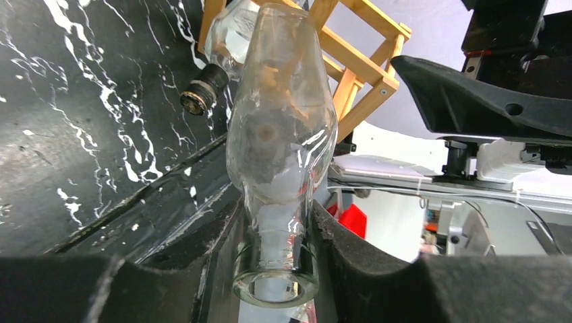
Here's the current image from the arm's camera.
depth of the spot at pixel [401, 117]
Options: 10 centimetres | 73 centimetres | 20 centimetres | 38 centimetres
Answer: 73 centimetres
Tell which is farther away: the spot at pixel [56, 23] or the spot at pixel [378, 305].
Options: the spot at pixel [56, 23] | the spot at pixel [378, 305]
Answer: the spot at pixel [56, 23]
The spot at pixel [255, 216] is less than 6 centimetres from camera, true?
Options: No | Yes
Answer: No
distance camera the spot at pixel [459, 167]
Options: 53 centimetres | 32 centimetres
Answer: 53 centimetres
